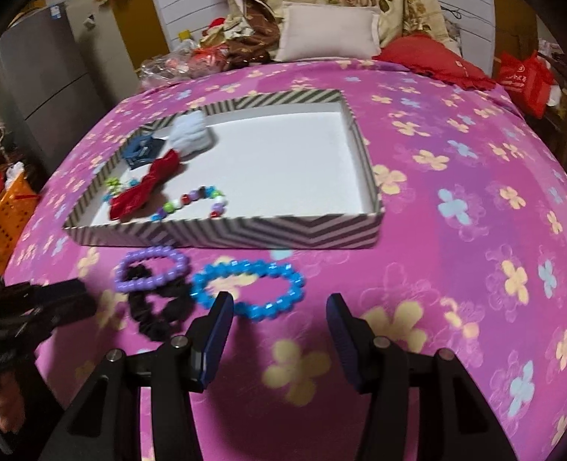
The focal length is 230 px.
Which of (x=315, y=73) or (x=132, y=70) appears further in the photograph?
(x=132, y=70)

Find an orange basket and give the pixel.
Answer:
(8,215)

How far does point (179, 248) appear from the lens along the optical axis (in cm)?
17.6

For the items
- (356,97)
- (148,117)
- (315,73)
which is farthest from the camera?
(148,117)

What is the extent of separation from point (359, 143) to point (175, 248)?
180 millimetres

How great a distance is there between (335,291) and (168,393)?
11.2 centimetres

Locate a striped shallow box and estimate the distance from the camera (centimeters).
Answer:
(288,232), 14.1 centimeters

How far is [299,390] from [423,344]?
0.255 ft

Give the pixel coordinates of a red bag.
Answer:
[523, 77]

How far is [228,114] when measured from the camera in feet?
0.97

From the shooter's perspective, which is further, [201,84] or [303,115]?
[201,84]

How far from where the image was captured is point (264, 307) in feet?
0.42

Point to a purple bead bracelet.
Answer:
(153, 269)

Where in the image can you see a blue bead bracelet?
(250, 288)

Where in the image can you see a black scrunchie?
(153, 308)

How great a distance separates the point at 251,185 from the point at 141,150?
0.19m

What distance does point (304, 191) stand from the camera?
0.19 m

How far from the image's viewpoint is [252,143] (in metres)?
0.25

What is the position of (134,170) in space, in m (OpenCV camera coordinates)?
(-0.220, -0.091, 0.277)

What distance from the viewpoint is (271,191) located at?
0.20 m

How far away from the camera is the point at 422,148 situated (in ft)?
0.71

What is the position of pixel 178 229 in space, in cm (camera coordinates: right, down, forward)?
(-7.4, -0.1, 14.9)

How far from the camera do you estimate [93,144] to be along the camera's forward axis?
48.5 centimetres
